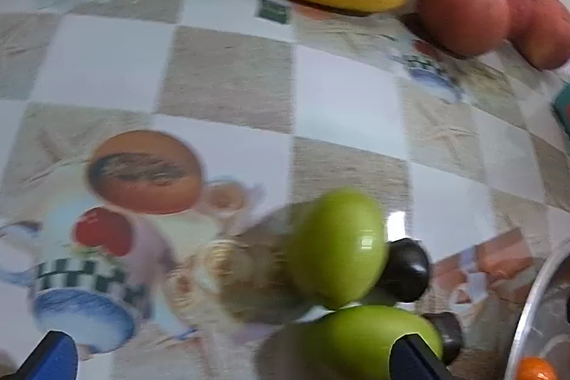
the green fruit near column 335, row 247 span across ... 3.8 cm
